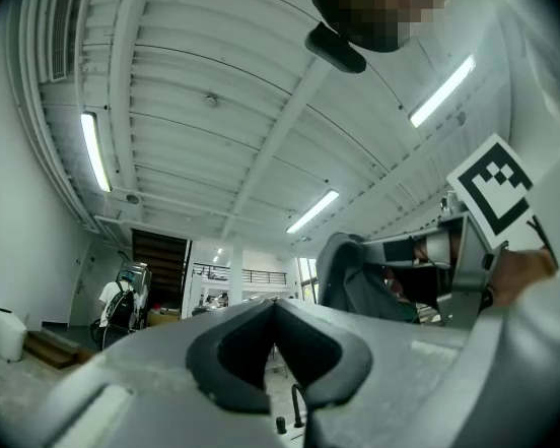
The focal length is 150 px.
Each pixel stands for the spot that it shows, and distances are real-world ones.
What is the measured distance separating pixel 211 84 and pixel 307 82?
85.8cm

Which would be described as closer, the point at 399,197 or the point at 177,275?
the point at 399,197

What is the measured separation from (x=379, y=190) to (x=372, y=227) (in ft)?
5.529

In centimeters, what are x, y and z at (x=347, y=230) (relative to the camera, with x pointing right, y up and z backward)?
(165.7, -15.2, -361.8)

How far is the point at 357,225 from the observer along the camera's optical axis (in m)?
3.438

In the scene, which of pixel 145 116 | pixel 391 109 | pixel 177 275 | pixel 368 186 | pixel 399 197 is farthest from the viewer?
pixel 177 275

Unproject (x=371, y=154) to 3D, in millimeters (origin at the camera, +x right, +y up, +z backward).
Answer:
(1268, 937, -1834)

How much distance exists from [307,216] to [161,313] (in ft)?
9.338

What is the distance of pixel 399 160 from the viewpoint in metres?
1.911

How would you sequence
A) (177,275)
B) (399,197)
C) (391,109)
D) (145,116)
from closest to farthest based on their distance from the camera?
(145,116) < (391,109) < (399,197) < (177,275)

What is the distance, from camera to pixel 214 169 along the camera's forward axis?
1.818 m

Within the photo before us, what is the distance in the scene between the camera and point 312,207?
222.6 cm

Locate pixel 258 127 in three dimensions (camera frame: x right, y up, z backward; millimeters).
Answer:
(-221, 1024, -1446)

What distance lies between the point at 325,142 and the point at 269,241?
101.60 inches

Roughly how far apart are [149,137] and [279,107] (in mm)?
1497

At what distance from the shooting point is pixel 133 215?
212.3 centimetres

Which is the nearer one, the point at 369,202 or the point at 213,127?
the point at 213,127

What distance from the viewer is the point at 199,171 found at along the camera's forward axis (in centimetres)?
180.5

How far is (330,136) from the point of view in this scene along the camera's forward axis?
159.7cm

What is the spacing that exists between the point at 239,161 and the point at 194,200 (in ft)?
3.584

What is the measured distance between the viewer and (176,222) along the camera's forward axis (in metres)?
2.578

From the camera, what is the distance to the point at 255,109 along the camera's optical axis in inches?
50.19

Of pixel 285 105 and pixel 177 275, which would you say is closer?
pixel 285 105
